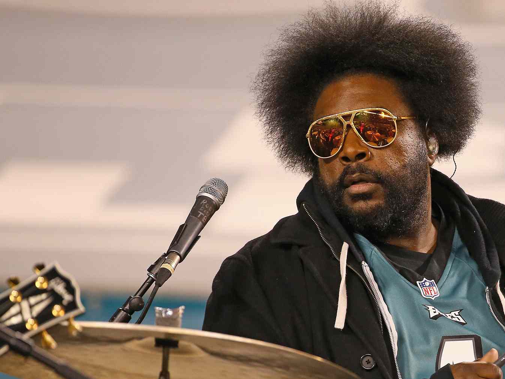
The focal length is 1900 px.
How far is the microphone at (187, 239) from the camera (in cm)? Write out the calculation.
Edges: (220, 179), (159, 287)
Real size across the line of sight: about 31.5 cm
Apparent size = sqrt((220 - 159)^2 + (287 - 179)^2) = 124 px
Distance from the camera = focal length * real size / apparent size = 1900 * 31.5 / 124 = 482.7 cm
